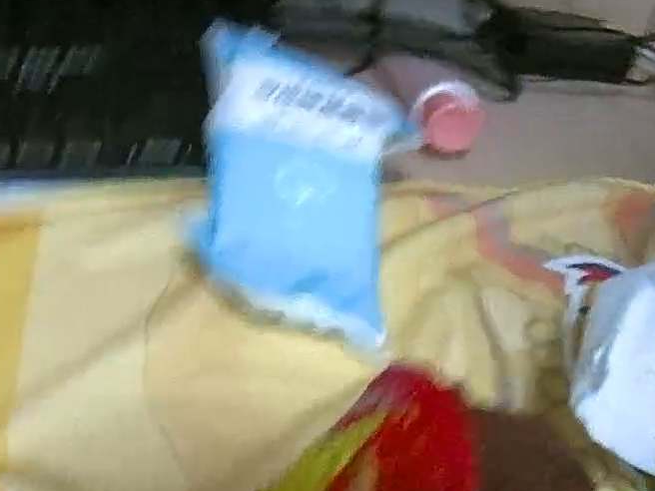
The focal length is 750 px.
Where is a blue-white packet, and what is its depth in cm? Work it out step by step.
Pixel: (301, 138)
Edge pixels: (209, 176), (378, 194)
Span in pixels = sqrt((378 - 209)**2 + (194 - 176)**2) = 170 px
Actual span ~ 5.7 cm
Depth = focal length * actual span / span in pixels = 750 * 5.7 / 170 = 25.1 cm
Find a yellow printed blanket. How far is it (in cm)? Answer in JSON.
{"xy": [1, 389], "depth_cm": 21.3}
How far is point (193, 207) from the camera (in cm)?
28.6
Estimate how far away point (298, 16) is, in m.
0.409
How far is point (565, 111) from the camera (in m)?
0.445
